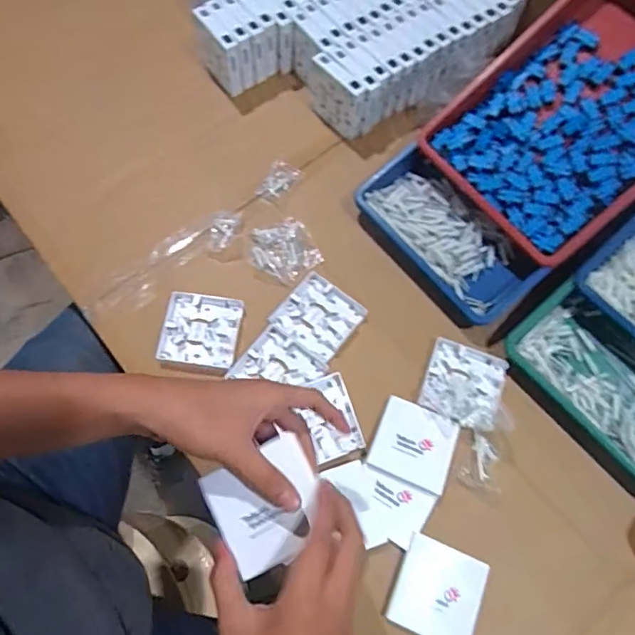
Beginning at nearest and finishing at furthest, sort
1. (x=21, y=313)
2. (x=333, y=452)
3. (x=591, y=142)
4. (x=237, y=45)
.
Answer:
(x=333, y=452), (x=591, y=142), (x=237, y=45), (x=21, y=313)

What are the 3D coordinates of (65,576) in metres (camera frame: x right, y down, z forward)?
(-0.178, 0.183, 0.358)

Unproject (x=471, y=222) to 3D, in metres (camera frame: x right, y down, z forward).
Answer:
(0.200, -0.124, 0.659)

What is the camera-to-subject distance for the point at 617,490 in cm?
56.5

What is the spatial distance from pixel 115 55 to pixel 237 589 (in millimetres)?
783

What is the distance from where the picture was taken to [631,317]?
1.921ft

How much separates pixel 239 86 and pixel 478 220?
405 mm

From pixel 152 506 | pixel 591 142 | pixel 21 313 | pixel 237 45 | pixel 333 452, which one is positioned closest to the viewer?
pixel 333 452

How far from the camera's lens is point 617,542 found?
1.758 ft

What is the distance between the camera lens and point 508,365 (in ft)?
1.97

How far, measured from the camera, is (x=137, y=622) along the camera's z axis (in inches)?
16.50

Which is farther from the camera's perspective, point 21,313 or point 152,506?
point 21,313

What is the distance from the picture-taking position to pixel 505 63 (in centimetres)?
65.2

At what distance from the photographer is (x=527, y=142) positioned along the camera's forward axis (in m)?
0.64

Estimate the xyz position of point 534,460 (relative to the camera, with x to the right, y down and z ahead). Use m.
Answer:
(0.246, 0.163, 0.576)

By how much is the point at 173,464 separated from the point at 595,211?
944mm

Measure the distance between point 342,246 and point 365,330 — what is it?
4.97 inches

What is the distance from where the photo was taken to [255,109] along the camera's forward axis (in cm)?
74.9

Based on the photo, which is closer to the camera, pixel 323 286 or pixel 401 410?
pixel 401 410

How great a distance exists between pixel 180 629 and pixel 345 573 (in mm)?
261

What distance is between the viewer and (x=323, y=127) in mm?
729

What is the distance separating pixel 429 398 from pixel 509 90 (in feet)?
1.35

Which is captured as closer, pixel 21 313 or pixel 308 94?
pixel 308 94
